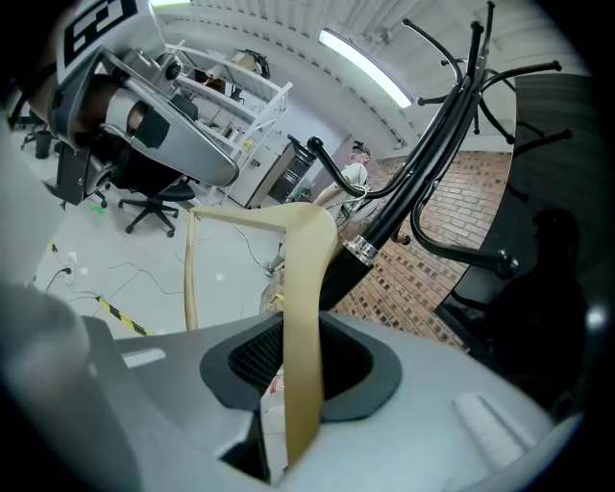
**For the spot at x=246, y=169 and the spot at x=394, y=155, which is farther from the camera?**
spot at x=246, y=169

**Tell me if the spot at x=420, y=330 is beyond 2 m from the camera.**
no

**How far away does the spot at x=364, y=173 sit from the point where this was shot, in meters? Leave out the unit.**
1.23

**Which is farther from the spot the photo was taken from, the spot at x=245, y=244 or the spot at x=258, y=197?**
spot at x=258, y=197

**Does the spot at x=261, y=184 sit beyond the 1.6 m mark from the camera?**
yes

